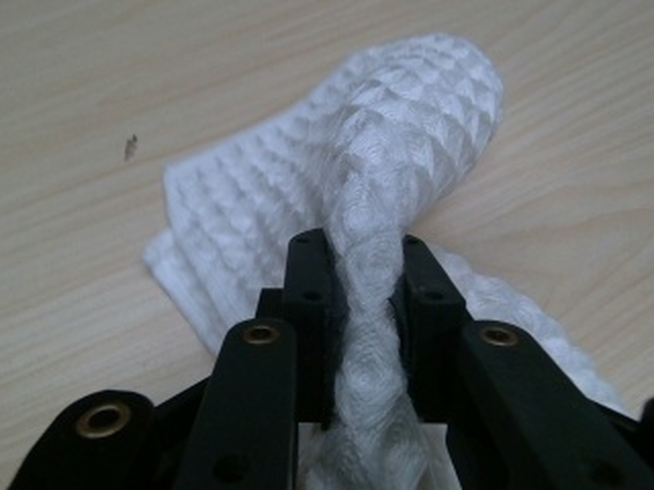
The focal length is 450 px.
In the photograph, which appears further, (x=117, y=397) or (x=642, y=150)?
(x=642, y=150)

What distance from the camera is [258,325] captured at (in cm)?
7.5

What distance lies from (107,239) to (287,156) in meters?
0.09

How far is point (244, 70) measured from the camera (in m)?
0.24

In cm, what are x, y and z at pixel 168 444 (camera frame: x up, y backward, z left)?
(-2.9, -6.3, 2.3)

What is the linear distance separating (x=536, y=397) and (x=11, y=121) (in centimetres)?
27.3

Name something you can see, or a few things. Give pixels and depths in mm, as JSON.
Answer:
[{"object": "white cloth", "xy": [372, 205], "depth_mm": 99}]

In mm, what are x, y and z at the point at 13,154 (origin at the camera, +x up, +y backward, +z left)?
(46, -217, 158)

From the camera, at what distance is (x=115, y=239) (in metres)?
0.19

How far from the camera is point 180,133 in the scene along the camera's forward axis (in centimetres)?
21.9

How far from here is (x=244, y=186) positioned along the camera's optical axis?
195 mm

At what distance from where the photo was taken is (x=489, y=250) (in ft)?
0.59

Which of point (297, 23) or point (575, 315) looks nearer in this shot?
point (575, 315)

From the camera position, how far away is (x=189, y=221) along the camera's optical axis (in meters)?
0.19

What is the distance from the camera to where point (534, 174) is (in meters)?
0.20

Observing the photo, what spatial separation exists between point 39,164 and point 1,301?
0.240 ft

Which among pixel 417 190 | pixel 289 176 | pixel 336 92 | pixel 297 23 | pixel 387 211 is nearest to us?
pixel 387 211

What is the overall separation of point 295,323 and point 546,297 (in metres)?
0.13
